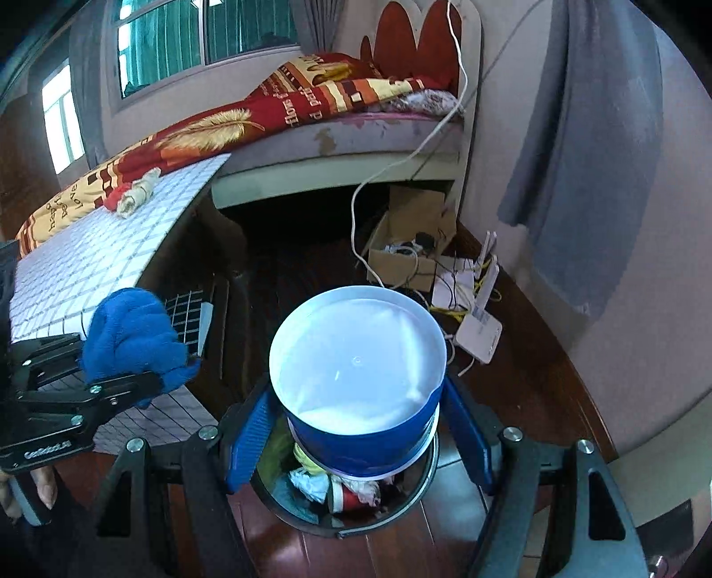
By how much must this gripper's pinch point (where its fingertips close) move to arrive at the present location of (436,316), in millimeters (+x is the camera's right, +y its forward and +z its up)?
(212, 598, 9)

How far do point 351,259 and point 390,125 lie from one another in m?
0.46

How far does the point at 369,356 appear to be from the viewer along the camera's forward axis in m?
0.10

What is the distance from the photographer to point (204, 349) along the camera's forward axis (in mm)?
572

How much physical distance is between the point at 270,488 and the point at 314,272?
69.8cm

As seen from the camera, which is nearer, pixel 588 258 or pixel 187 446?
pixel 187 446

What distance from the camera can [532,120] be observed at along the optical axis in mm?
320

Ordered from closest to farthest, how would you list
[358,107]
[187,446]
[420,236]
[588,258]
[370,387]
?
1. [187,446]
2. [370,387]
3. [588,258]
4. [358,107]
5. [420,236]

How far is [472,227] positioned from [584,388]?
25.43 inches

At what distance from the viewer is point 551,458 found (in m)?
0.06

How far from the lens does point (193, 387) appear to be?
0.29 meters

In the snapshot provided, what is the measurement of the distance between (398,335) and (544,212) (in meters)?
0.47

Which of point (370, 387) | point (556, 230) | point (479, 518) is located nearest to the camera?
point (370, 387)

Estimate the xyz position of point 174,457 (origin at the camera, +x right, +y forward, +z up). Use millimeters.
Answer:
(-58, 62, -48)

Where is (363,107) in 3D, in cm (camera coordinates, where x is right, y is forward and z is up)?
(1.3, 59.6, 54.0)

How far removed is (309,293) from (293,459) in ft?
1.66

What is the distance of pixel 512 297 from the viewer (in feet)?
2.37

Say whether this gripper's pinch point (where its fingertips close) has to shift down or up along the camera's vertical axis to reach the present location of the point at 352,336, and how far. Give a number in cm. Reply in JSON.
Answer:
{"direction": "up", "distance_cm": 2.5}

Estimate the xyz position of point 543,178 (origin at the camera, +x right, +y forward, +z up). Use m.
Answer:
(0.335, 0.373, 0.233)

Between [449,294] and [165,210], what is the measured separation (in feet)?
2.33

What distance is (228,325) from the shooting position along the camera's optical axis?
624 mm

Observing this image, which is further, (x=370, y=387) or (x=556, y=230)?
(x=556, y=230)

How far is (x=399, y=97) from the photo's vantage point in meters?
0.59

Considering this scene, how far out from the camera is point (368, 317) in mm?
115

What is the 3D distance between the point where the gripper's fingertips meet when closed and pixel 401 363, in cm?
3.7

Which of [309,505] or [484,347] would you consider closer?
[309,505]

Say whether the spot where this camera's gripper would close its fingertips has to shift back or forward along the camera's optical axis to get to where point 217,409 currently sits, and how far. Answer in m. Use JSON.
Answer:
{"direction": "forward", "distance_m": 0.228}
